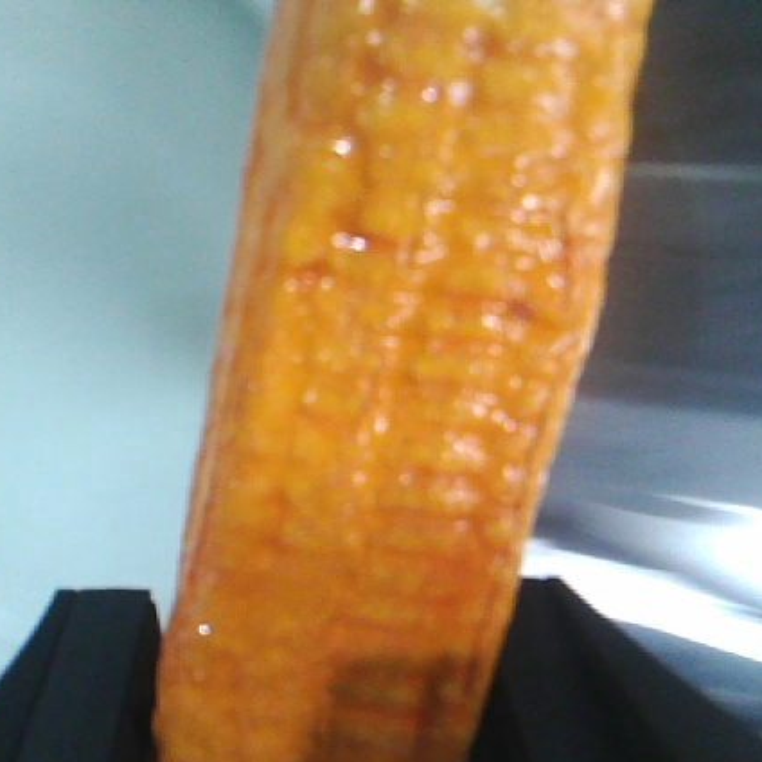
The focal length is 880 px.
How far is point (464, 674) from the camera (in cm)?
9.1
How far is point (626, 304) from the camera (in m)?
0.144
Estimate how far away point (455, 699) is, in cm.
9.1
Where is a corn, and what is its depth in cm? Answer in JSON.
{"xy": [443, 139], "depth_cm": 8.1}
